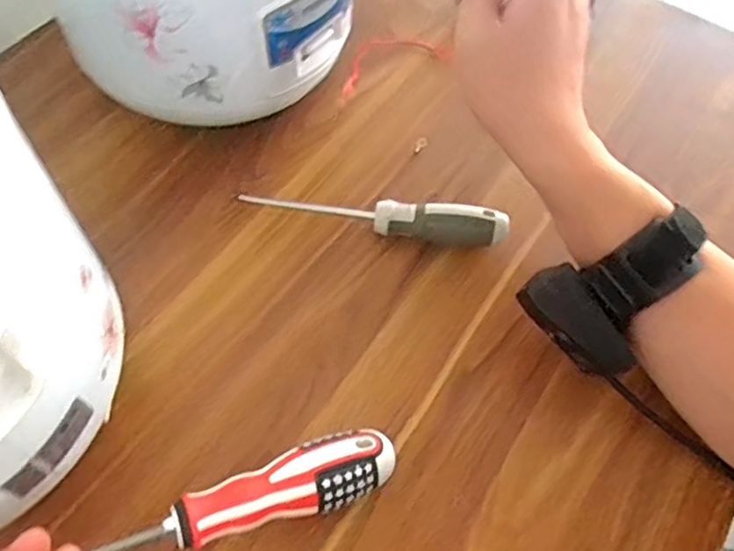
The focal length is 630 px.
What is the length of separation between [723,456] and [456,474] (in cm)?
14.9

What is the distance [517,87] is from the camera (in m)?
0.345

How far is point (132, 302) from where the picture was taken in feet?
1.292

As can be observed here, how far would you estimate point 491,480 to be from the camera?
352 millimetres

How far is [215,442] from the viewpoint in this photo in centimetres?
35.8

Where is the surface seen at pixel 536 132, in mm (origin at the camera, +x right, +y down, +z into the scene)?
(94, -80, 351)

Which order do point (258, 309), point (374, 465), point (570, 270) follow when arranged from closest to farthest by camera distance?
point (374, 465), point (570, 270), point (258, 309)

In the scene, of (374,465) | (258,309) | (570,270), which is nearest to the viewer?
(374,465)

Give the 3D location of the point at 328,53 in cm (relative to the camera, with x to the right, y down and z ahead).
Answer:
(-2.8, -16.2, 45.9)

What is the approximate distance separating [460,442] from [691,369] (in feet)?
0.427

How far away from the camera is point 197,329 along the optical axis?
0.390 m

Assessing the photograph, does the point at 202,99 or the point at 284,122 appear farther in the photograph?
the point at 284,122

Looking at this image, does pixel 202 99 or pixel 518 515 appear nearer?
pixel 518 515

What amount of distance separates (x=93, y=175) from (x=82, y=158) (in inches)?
0.73

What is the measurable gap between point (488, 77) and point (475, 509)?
237 millimetres

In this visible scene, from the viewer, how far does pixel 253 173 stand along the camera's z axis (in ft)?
1.476

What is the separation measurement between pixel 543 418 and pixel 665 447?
69 millimetres

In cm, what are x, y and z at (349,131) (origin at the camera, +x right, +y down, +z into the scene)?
(-1.3, -10.8, 47.4)

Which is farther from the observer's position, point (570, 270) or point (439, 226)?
point (439, 226)

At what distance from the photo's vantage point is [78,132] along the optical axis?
0.451m

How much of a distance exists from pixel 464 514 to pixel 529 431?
0.061 meters

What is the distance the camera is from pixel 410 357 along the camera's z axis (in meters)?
0.386

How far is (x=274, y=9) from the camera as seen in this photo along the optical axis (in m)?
0.379
